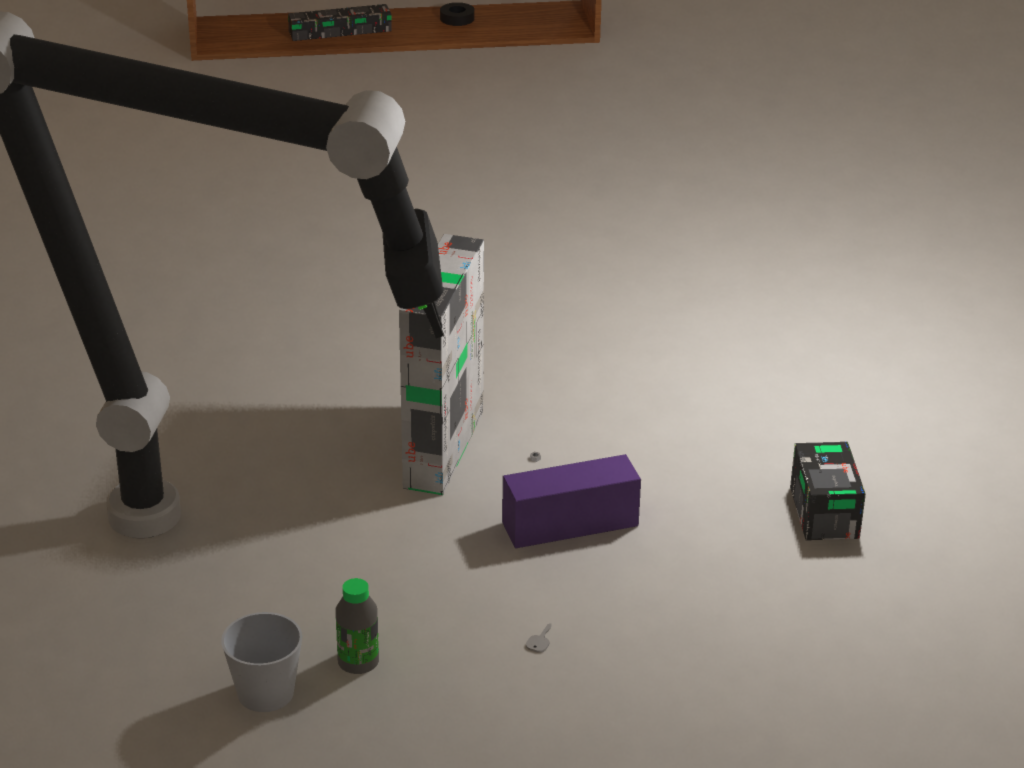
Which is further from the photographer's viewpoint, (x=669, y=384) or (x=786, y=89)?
(x=786, y=89)

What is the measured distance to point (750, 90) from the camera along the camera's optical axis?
147.99 inches

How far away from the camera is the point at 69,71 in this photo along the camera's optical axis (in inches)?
91.57

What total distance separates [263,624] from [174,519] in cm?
30.9

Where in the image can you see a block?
(570, 500)

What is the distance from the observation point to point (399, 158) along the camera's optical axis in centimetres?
231.9

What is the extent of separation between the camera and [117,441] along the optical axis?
2596mm

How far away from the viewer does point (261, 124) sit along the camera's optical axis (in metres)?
2.298

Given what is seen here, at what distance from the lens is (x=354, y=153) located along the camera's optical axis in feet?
7.464

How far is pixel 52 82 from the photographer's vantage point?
233.7 centimetres

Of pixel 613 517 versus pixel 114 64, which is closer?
pixel 114 64

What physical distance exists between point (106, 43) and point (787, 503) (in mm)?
1775

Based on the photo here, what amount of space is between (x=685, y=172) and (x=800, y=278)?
371mm

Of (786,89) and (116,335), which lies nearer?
(116,335)

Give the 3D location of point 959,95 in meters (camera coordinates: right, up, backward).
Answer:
(0.797, 0.514, -3.752)

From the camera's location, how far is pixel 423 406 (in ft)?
8.801

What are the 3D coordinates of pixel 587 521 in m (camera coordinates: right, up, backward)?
(0.096, -0.174, -2.674)

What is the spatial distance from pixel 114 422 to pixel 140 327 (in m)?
0.524
